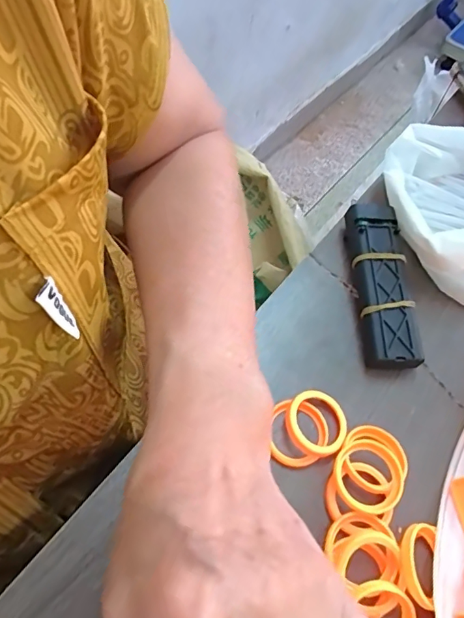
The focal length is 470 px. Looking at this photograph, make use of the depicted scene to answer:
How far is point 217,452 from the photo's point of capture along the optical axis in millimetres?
176

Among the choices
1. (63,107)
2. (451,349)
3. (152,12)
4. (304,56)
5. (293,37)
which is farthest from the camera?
(304,56)

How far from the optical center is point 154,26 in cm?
20.9

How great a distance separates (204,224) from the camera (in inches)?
9.30

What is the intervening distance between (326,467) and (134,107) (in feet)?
0.682

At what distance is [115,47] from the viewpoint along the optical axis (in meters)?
0.199

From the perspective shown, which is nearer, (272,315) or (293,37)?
(272,315)

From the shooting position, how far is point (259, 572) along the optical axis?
145mm

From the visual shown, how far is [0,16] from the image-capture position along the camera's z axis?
152 mm

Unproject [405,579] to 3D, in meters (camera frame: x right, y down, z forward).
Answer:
(0.079, 0.122, 0.222)

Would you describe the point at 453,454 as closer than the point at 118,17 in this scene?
No

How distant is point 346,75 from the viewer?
1.507 m

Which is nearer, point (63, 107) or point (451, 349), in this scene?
point (63, 107)

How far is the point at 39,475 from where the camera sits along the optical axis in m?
0.247

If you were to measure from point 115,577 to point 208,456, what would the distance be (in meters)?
0.046

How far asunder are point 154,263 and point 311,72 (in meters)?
1.249

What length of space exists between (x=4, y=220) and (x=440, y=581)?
241 mm

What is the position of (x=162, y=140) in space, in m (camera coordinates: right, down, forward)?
(-0.038, -0.094, 0.259)

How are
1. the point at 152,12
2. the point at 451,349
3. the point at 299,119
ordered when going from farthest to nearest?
the point at 299,119
the point at 451,349
the point at 152,12

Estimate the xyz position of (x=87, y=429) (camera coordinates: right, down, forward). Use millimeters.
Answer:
(-70, 58, 240)

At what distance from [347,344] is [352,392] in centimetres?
2.8

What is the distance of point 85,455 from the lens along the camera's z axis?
25.8cm

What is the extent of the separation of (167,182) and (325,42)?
1170 mm
